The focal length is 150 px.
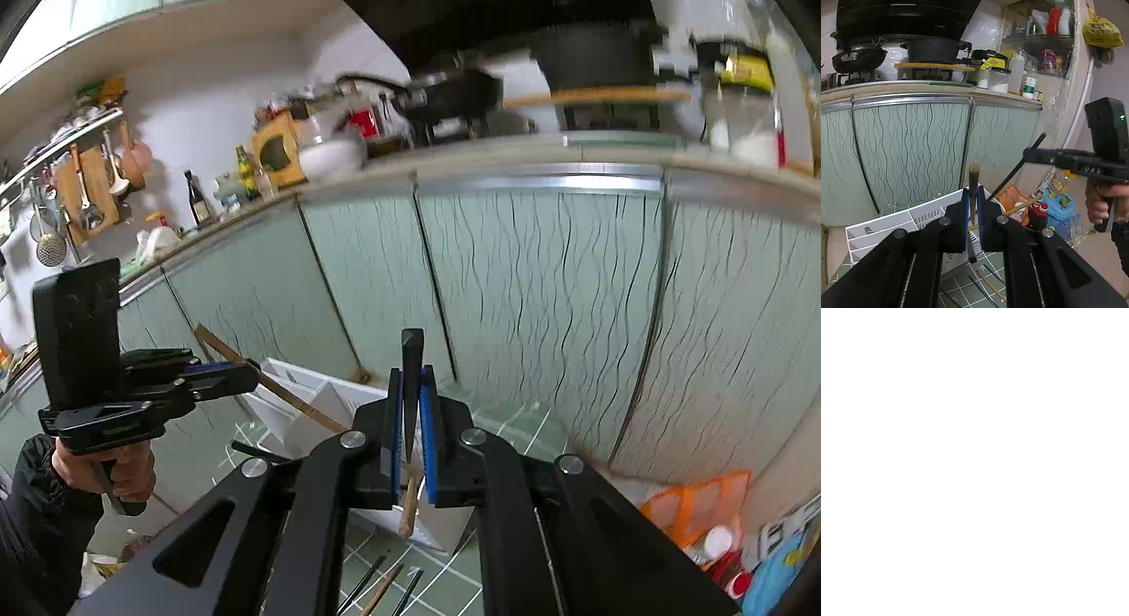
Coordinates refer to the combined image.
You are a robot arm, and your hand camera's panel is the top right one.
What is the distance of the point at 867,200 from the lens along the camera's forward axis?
0.52 metres

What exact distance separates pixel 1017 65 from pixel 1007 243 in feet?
2.62

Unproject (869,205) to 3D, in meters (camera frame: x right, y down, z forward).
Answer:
(-0.512, 0.248, 0.537)

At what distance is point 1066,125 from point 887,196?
0.97 meters

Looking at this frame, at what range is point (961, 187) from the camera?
0.74 metres

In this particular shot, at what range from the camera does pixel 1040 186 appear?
811 mm

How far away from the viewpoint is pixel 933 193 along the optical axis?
692mm

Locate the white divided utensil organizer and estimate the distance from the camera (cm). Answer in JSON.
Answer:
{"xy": [881, 228], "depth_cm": 14.7}

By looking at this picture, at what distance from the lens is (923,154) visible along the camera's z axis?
0.57m

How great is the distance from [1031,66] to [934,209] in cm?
83.3

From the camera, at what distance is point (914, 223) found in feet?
0.55

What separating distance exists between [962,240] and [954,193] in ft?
0.56

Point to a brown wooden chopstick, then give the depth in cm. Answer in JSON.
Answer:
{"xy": [973, 185], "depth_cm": 10.6}

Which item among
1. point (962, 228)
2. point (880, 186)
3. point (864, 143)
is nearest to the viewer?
point (962, 228)

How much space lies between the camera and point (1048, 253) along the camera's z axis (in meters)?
0.05

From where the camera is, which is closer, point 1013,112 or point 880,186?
point 880,186

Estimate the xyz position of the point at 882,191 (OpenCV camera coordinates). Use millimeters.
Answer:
(-415, 166, 546)

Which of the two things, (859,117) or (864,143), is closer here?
(859,117)

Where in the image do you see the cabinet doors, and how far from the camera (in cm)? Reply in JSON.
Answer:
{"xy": [909, 151], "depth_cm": 53.2}

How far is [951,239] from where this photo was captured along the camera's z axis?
0.222ft
